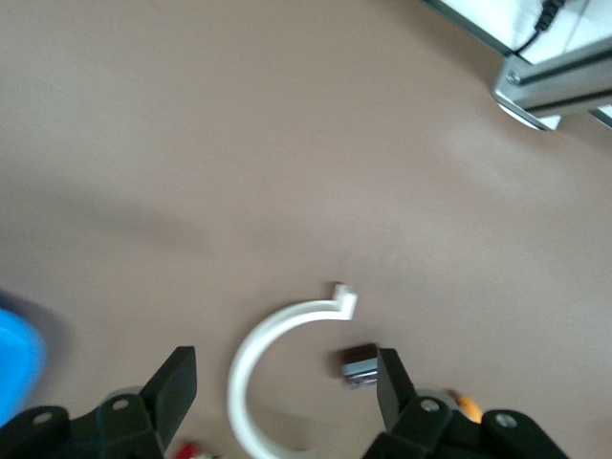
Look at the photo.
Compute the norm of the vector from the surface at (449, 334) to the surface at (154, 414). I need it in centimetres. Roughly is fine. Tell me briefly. 34 cm
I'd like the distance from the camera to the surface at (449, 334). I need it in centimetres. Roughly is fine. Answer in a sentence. It's about 39 cm away.
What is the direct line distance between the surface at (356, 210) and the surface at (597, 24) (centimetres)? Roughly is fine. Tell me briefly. About 32 cm apart.
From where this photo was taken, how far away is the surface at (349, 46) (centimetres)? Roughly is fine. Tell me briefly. Looks like 32 cm.
